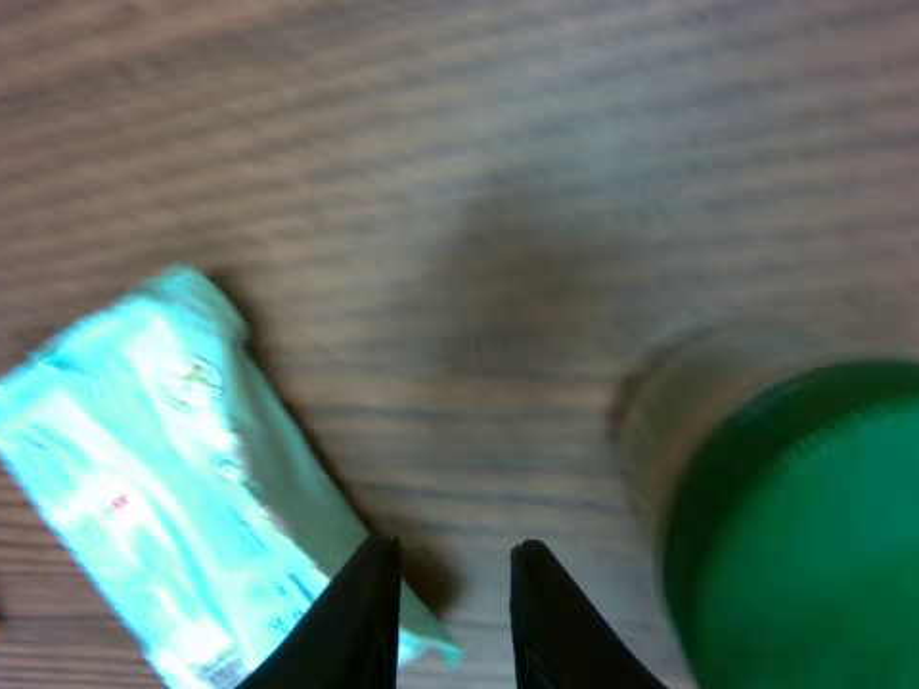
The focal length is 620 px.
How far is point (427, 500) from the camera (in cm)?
17.2
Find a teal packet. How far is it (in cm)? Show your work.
Position in the image: (136, 427)
Edge pixels: (75, 556), (280, 404)
Size in pixels = √((280 − 75)² + (556 − 404)²) = 255 px
Physical size ≈ 6.5 cm
Distance = focal length × physical size / size in pixels = 620 × 6.5 / 255 = 15.8 cm
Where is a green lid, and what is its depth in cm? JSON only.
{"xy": [874, 534], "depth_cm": 7.6}
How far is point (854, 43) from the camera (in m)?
0.15
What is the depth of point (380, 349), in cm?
16.8
